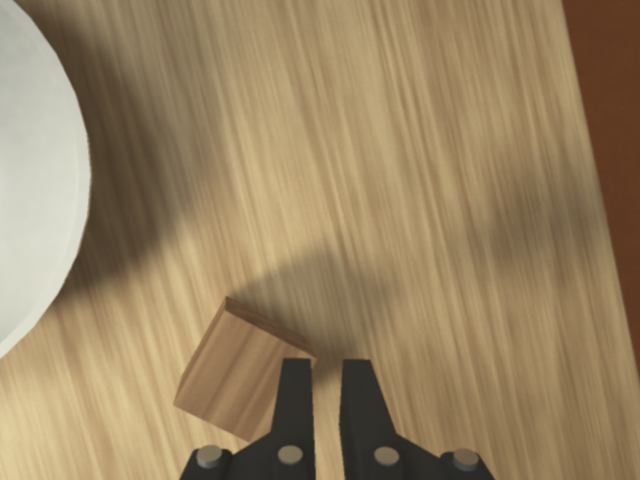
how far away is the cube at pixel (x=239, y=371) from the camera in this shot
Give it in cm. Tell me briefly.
17.3 cm.
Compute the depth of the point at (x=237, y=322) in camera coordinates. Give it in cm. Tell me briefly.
Close to 17.2 cm.
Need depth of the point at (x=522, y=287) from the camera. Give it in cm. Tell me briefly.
Around 22.1 cm.
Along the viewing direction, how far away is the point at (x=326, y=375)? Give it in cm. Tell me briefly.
About 21.0 cm.
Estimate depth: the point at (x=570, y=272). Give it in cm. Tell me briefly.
Close to 22.4 cm.
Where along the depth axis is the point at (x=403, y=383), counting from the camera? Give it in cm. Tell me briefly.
Maybe 21.5 cm.
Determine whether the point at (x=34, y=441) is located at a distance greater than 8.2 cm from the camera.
yes
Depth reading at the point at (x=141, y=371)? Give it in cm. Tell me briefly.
20.0 cm from the camera.
